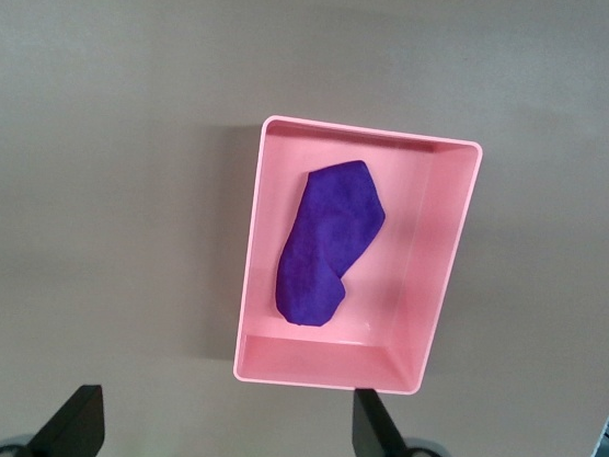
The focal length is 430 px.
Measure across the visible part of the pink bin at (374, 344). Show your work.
Real size ~ 25.5 cm
Edges: (248, 246), (449, 273)
Size in the image = sqrt((449 - 248)**2 + (273 - 246)**2) = 203 px
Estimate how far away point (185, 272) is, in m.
0.592
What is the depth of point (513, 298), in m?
0.619
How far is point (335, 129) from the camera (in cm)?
49.5
